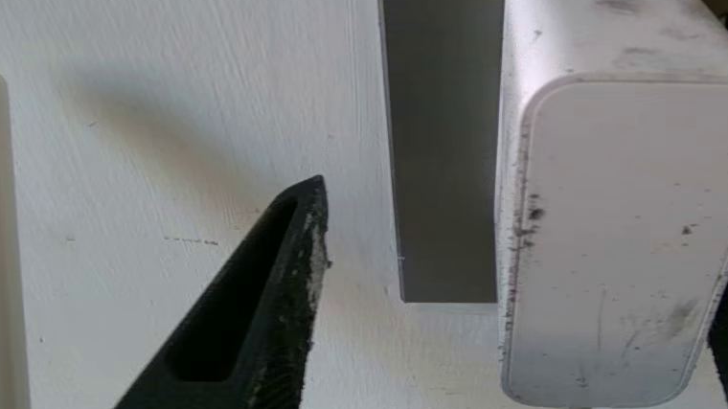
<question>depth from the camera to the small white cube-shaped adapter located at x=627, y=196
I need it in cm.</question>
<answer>7.2 cm</answer>
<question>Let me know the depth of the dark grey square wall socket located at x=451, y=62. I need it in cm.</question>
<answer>11.2 cm</answer>
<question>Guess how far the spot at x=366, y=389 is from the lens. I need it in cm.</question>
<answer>17.6 cm</answer>
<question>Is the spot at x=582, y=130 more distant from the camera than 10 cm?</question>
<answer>no</answer>
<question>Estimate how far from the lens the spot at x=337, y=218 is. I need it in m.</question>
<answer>0.142 m</answer>
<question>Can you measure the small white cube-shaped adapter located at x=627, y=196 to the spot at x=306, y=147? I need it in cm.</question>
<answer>7.6 cm</answer>
